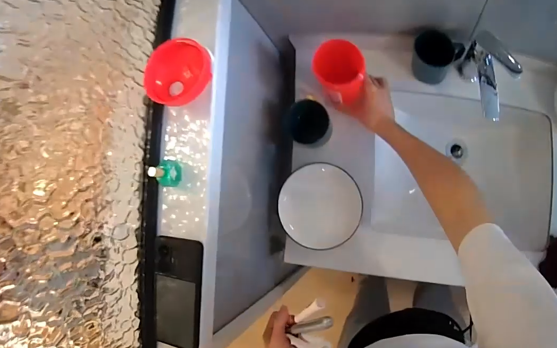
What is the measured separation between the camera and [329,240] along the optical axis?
66.1cm

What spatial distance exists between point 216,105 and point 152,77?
0.322 ft

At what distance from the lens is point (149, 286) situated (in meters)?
0.429

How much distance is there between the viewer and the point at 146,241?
0.432 m

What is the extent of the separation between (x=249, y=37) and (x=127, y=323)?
0.551 meters

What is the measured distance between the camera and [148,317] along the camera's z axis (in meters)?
0.426

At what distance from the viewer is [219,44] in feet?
1.454

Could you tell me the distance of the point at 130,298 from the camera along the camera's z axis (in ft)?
1.317

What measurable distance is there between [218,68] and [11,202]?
31.8cm

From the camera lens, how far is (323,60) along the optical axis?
0.526m

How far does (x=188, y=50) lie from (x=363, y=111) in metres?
0.327

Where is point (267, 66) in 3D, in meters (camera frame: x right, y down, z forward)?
(-0.018, -0.231, 0.680)

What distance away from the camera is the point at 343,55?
0.523 metres

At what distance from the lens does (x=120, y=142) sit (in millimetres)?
386

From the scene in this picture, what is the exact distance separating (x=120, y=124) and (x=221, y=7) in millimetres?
232

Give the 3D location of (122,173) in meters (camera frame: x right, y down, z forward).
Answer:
(-0.200, -0.005, 0.390)

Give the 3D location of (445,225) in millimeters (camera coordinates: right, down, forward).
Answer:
(237, 62, 411)
